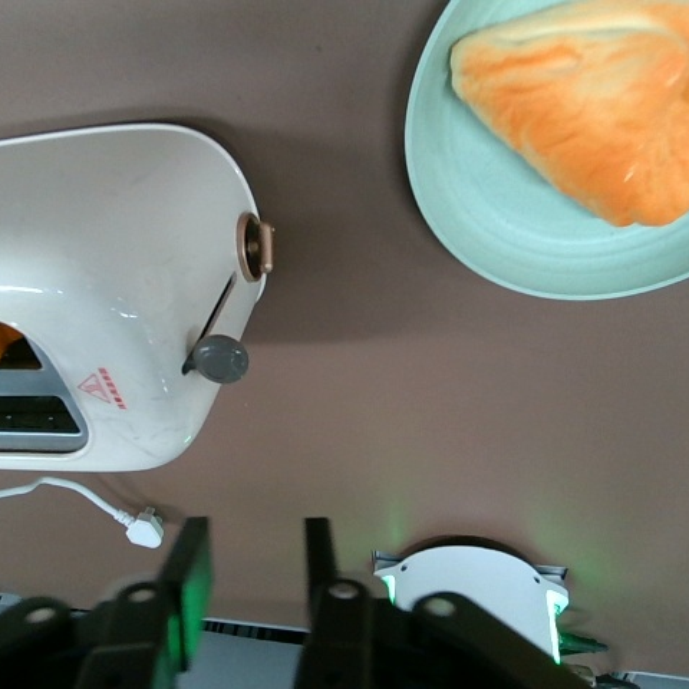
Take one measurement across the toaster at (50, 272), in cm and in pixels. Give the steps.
Physical span ~ 19.3 cm
Edges: (50, 134), (50, 470)
Span in pixels = 470 - 134 = 336 px
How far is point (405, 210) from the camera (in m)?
0.33
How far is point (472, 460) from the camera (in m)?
0.46
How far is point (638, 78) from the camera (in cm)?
23.0
